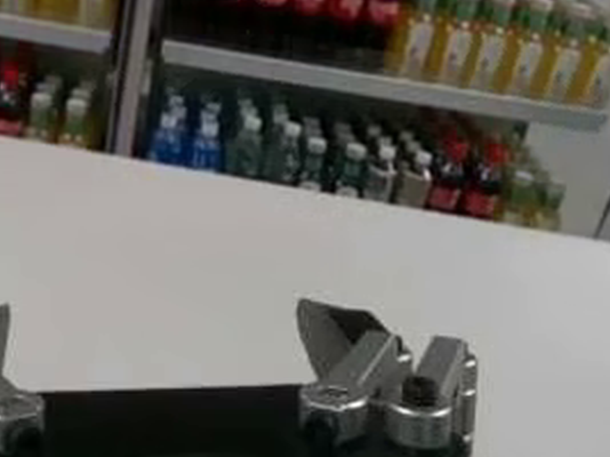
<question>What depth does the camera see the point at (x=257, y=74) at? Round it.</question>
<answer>Approximately 5ft</answer>
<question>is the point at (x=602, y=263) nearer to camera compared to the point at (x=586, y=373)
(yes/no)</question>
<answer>No</answer>
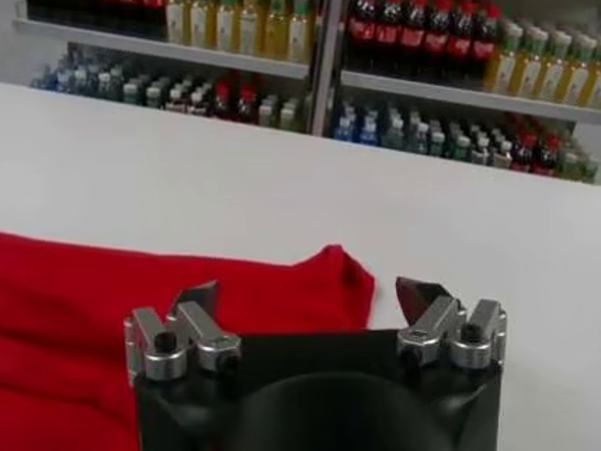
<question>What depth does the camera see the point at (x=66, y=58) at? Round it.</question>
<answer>Approximately 5ft</answer>
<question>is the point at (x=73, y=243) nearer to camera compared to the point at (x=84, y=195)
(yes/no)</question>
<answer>Yes</answer>
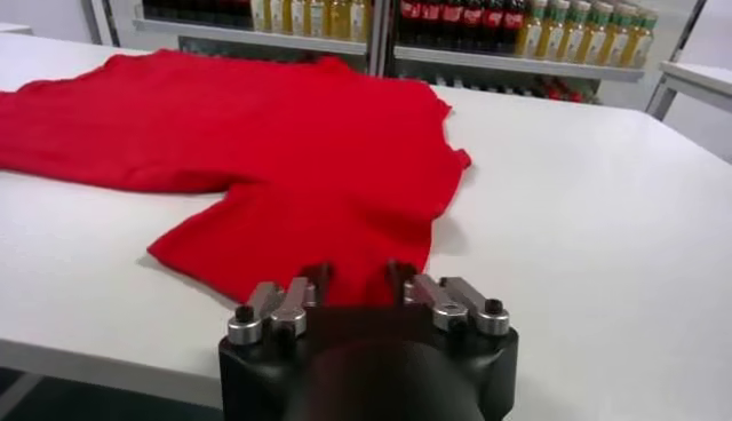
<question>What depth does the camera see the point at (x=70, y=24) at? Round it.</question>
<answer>Approximately 7ft</answer>
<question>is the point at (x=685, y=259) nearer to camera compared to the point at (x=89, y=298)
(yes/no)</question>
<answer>No</answer>
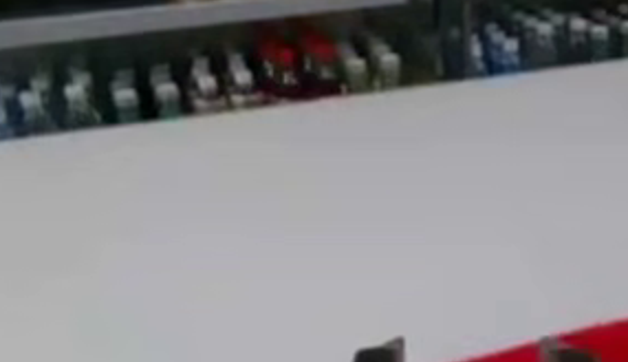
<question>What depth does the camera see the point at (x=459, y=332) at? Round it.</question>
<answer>Approximately 1ft</answer>
